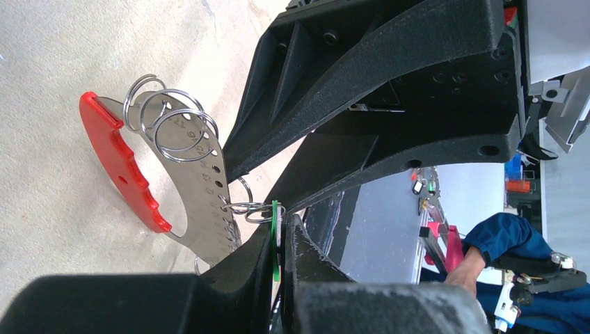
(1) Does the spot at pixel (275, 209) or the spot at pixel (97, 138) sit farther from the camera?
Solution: spot at pixel (97, 138)
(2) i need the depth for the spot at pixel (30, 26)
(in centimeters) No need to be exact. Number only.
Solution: 16
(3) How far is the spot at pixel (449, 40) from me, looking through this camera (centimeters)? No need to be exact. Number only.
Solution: 9
